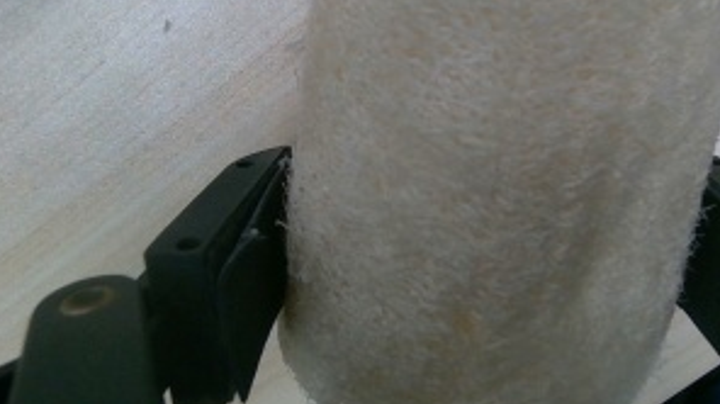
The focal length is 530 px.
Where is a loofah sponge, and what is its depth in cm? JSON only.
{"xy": [529, 1], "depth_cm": 5.6}
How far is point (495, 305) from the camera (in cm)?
6.5
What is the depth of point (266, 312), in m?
0.078
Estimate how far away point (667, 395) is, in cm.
15.2
